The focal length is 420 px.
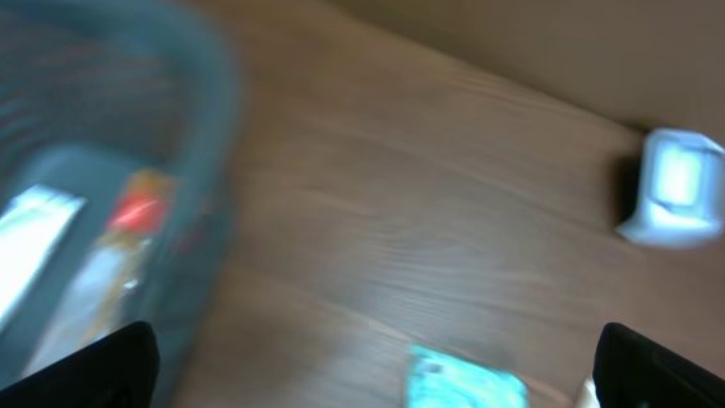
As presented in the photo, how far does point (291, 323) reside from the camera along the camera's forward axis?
1.537ft

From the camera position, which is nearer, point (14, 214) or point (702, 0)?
point (702, 0)

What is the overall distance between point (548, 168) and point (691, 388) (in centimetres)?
53.7

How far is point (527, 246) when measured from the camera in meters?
0.523

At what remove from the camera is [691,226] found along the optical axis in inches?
19.29

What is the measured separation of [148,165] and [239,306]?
0.612ft

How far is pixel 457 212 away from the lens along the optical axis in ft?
1.725

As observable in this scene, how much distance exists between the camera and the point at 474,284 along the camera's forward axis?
0.503 meters

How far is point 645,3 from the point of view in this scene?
0.426m

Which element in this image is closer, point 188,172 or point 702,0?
point 188,172

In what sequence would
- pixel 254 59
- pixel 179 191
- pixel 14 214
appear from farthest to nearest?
pixel 254 59, pixel 14 214, pixel 179 191

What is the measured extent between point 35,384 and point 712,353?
685 mm

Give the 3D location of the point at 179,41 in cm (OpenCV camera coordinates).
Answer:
(-10.5, -9.3, 23.7)

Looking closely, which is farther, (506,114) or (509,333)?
(506,114)

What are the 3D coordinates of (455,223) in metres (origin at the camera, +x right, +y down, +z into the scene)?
(0.117, 0.025, 0.521)

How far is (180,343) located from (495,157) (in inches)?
17.35

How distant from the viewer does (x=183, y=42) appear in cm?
23.7

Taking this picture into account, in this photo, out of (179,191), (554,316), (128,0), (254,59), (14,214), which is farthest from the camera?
(254,59)

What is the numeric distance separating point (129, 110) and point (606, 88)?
0.586 meters

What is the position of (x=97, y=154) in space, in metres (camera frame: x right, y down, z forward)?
(-0.295, -0.055, 0.464)

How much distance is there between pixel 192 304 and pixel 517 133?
0.461 m

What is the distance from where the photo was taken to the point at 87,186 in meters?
0.455

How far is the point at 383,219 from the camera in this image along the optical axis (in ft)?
1.682
